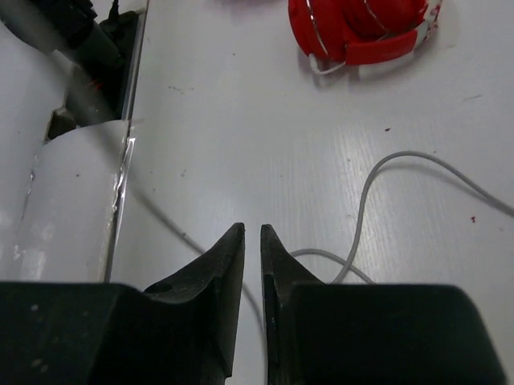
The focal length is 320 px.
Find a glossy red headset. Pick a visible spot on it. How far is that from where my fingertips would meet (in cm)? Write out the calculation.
Where the fingertips would meet: at (251, 230), depth: about 14.9 cm
Glossy red headset: at (354, 32), depth: about 30.2 cm
Forward = object depth - fingertip depth = 30.2 - 14.9 = 15.3 cm
Right of the fingertips: about 9.3 cm
Down from the fingertips: about -17.2 cm
Distance = sqrt(forward^2 + right^2 + down^2) = sqrt(15.3^2 + 9.3^2 + (-17.2)^2) = 24.8 cm
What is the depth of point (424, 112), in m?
0.29
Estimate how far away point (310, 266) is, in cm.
27.4
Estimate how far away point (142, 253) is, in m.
0.33
